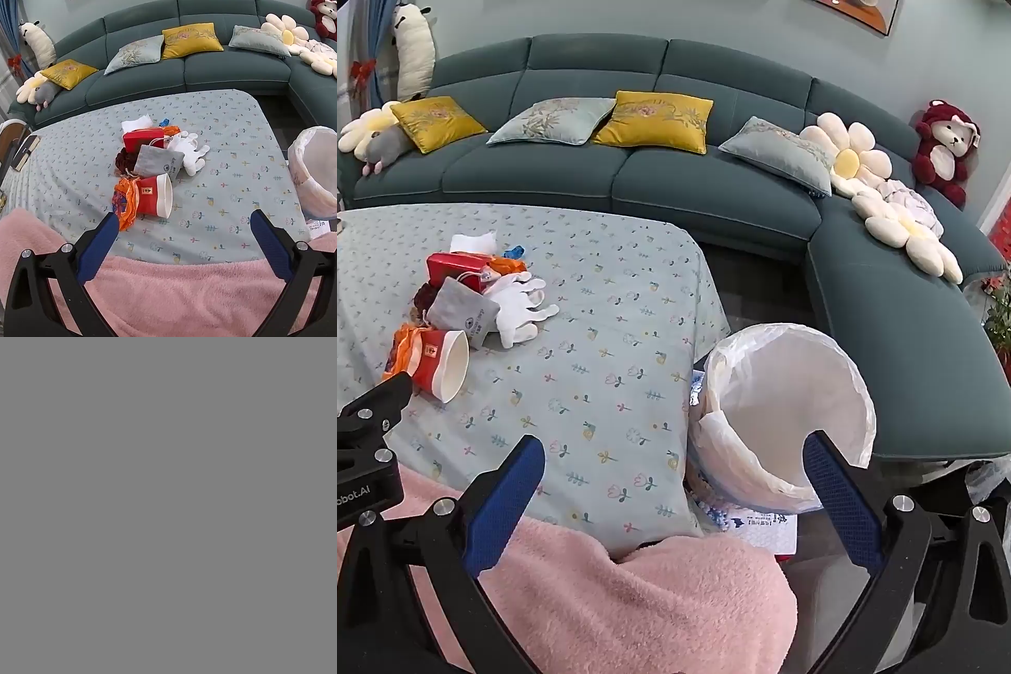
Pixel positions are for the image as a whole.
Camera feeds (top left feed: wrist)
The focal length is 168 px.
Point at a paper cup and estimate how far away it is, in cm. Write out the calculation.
Location: (156, 198)
Opposite edges: (154, 176), (155, 216)
Apparent span = √((155 − 154)² + (216 − 176)²) = 40 px
True span ≈ 8.2 cm
Depth = focal length × true span ÷ apparent span = 168 × 8.2 ÷ 40 = 34.4 cm
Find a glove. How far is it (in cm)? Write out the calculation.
Location: (191, 150)
Opposite edges: (176, 134), (203, 166)
Apparent span = √((203 − 176)² + (166 − 134)²) = 42 px
True span ≈ 10.4 cm
Depth = focal length × true span ÷ apparent span = 168 × 10.4 ÷ 42 = 41.6 cm
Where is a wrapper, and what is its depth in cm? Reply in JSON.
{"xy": [124, 204], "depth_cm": 33.2}
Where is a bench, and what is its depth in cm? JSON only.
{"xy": [237, 156], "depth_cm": 40.2}
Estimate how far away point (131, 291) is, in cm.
22.8
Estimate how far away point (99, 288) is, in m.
0.228
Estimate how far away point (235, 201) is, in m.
0.334
